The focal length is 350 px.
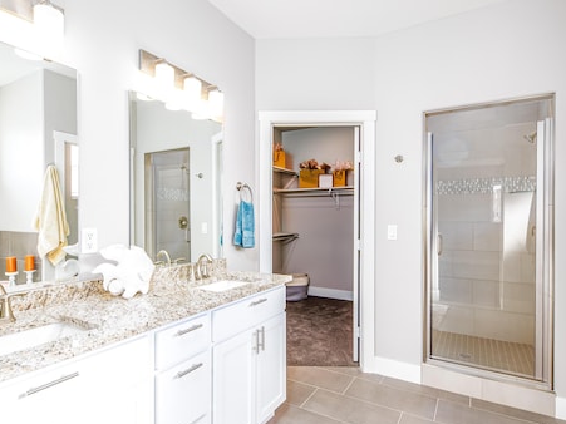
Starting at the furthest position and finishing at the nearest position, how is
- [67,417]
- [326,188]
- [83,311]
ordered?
[326,188], [83,311], [67,417]

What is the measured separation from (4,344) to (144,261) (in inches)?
25.0

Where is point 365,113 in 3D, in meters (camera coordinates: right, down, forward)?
(0.67, -0.78, 2.81)

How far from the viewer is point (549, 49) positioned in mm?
2196

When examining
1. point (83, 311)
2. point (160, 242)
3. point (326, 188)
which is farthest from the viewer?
point (326, 188)

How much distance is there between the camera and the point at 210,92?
2.44 m

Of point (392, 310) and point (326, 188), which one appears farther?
point (326, 188)

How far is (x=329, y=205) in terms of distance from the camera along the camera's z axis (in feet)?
16.3

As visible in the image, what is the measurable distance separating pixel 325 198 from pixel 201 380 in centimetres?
367

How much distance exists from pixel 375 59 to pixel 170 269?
7.34ft

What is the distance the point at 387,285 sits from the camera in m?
2.75

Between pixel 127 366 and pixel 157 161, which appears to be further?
pixel 157 161

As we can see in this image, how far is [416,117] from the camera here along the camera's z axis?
8.70ft

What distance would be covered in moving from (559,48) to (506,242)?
1.27m

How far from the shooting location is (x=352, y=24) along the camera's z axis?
107 inches

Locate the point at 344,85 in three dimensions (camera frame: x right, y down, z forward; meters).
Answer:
(0.51, -1.02, 2.87)

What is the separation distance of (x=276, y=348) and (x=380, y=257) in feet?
3.79

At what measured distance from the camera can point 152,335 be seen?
4.44ft

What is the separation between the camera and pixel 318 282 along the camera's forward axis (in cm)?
509

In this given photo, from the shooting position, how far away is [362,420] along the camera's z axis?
2.11m

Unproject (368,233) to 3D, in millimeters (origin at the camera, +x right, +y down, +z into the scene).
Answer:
(697, 181, 2801)

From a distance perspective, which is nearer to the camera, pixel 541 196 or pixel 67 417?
pixel 67 417

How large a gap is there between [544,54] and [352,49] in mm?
1325
